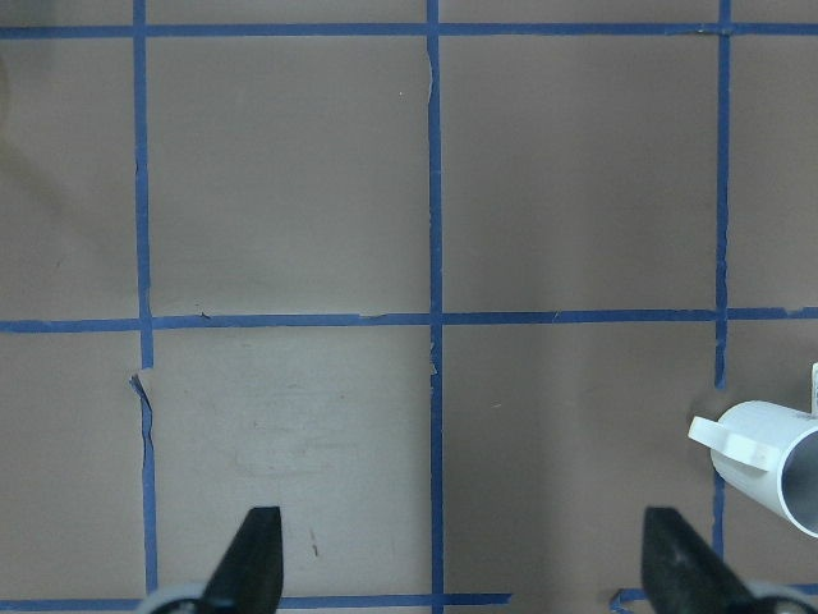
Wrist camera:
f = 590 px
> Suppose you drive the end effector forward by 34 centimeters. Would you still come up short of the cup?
No
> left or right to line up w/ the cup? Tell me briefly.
Right, that's it.
